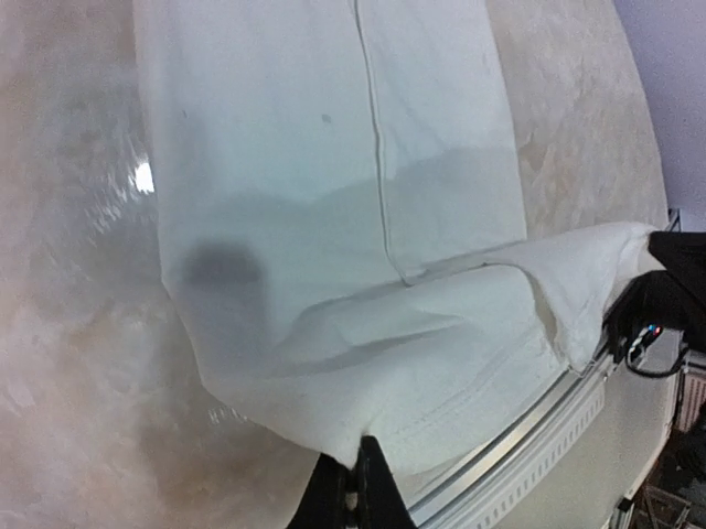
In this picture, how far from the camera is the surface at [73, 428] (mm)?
143 millimeters.
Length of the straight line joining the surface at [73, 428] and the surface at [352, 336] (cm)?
16.0 centimeters.
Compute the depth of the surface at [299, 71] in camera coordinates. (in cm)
18.0 centimeters.
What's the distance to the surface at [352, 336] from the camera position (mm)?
195 millimeters.
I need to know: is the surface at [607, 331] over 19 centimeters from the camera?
Yes.
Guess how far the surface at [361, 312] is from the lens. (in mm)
201 millimeters.
